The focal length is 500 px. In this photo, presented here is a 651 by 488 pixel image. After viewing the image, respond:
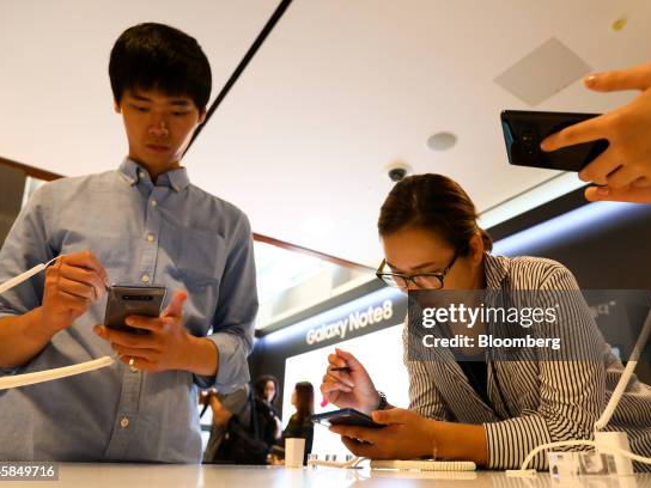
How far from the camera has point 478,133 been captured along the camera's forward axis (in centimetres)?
352

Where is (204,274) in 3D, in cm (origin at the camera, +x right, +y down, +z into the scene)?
(-31, 8, 128)

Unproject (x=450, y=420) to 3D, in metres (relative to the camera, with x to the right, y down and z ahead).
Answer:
(0.37, 0.52, 1.46)

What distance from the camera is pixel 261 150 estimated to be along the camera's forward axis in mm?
3820

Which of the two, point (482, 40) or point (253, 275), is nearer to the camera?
point (253, 275)

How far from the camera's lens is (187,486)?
1.69ft

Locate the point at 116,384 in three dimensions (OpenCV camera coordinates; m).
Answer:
(-0.46, 0.31, 1.11)

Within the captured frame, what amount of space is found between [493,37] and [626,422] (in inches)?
88.4

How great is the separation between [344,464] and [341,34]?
2.35 m

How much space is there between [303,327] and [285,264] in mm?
1065

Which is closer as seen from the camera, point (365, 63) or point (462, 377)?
point (462, 377)

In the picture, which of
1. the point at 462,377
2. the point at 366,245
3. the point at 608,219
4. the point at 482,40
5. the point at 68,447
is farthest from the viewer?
the point at 366,245

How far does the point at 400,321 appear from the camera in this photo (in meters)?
5.76

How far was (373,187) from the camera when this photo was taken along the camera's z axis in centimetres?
420

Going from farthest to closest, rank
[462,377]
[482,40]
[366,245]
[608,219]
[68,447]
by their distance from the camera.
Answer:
[366,245], [608,219], [482,40], [462,377], [68,447]

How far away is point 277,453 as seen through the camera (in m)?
4.70

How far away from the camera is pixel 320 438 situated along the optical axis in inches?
258

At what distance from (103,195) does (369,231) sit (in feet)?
12.6

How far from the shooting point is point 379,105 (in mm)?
3269

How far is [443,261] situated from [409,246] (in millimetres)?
107

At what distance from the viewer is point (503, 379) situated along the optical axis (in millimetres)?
1283

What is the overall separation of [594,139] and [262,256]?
21.9ft
